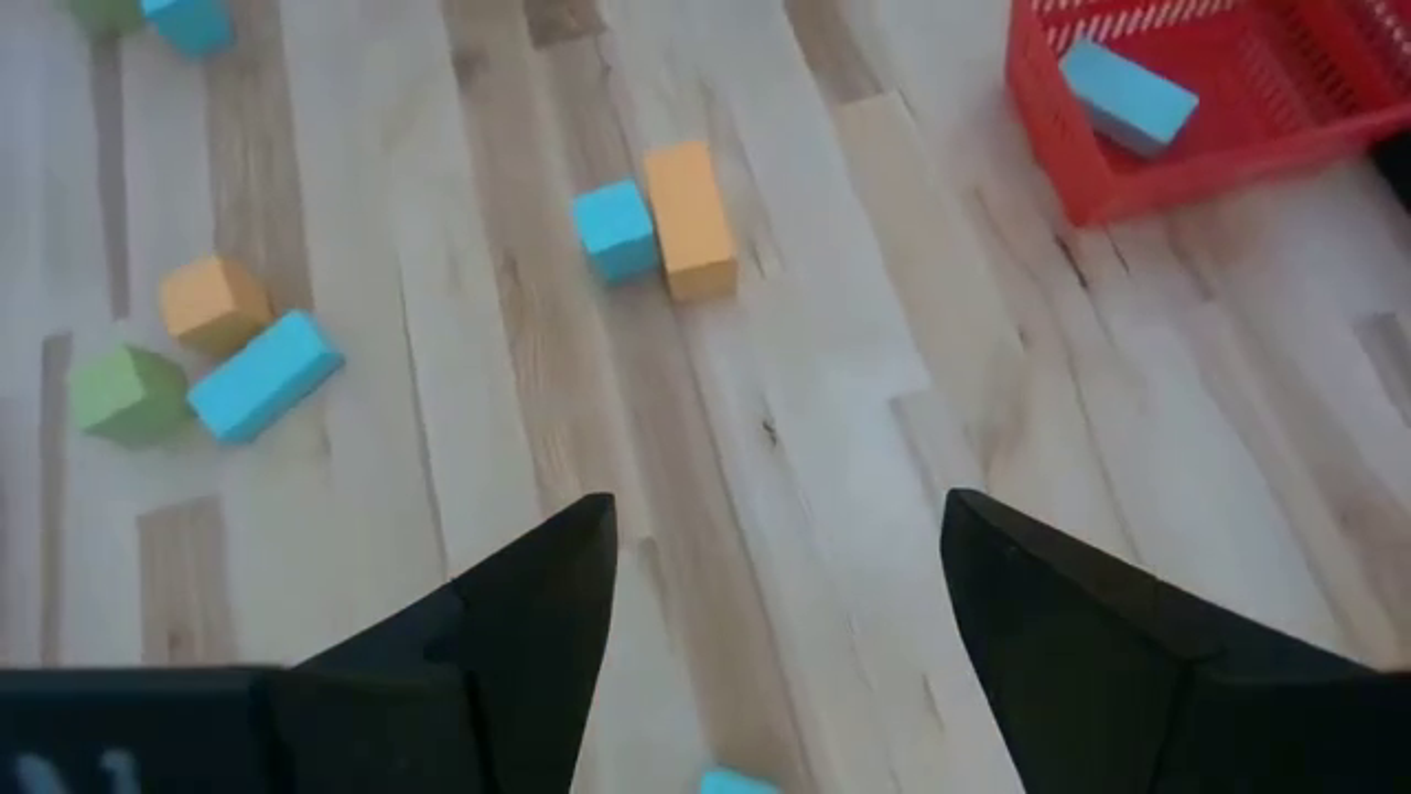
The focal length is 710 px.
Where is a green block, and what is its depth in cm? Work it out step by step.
Pixel: (128, 409)
Edges: (128, 347), (128, 446)
Size in pixels = 446 − 347 = 99 px
Actual size ≈ 4.5 cm
Depth = focal length × actual size / size in pixels = 710 × 4.5 / 99 = 32.3 cm
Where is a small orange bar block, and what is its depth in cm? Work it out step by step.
Pixel: (684, 188)
Edges: (675, 147), (708, 296)
Size in pixels = √((708 − 675)² + (296 − 147)²) = 153 px
Actual size ≈ 6.7 cm
Depth = focal length × actual size / size in pixels = 710 × 6.7 / 153 = 31.1 cm
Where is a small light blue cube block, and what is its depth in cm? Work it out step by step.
Pixel: (614, 228)
Edges: (602, 187), (632, 277)
Size in pixels = √((632 − 602)² + (277 − 187)²) = 95 px
Actual size ≈ 4.1 cm
Depth = focal length × actual size / size in pixels = 710 × 4.1 / 95 = 30.6 cm
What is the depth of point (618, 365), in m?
0.319
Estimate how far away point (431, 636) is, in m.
0.063
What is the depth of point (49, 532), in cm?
31.3
